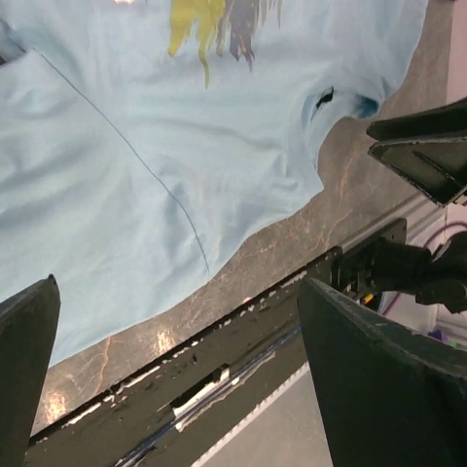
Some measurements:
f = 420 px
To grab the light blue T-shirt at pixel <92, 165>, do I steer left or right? left
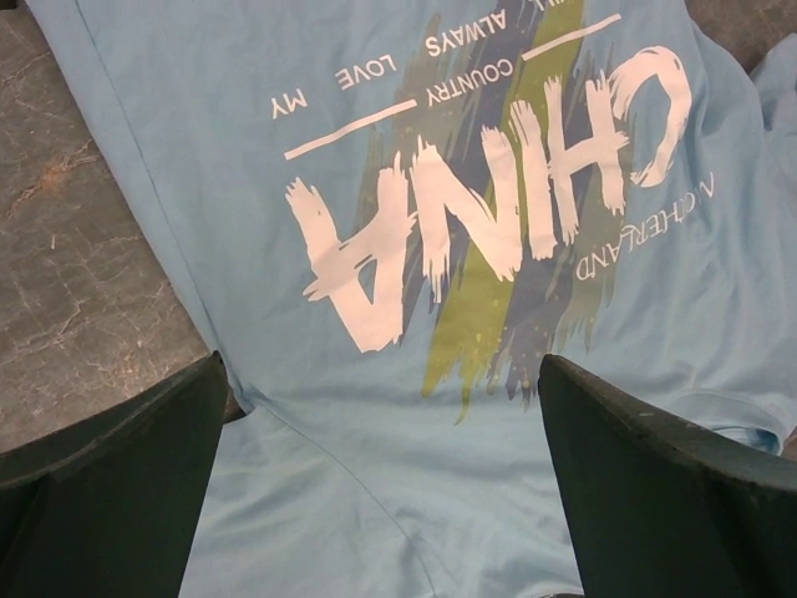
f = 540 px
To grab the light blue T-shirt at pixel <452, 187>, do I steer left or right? right
